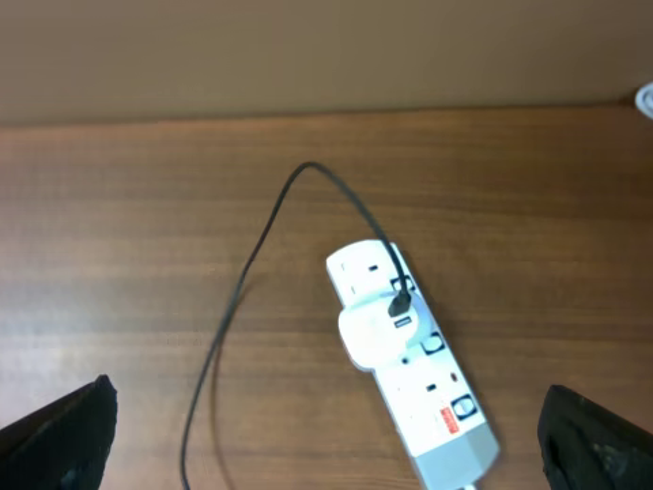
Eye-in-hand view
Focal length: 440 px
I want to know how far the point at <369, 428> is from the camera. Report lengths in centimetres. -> 36.1 cm
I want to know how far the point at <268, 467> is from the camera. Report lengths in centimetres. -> 35.1 cm
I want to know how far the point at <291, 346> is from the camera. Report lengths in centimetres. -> 38.7 cm
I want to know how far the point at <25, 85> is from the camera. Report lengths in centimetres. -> 43.5 cm
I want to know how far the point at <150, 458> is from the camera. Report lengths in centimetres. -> 35.6 cm
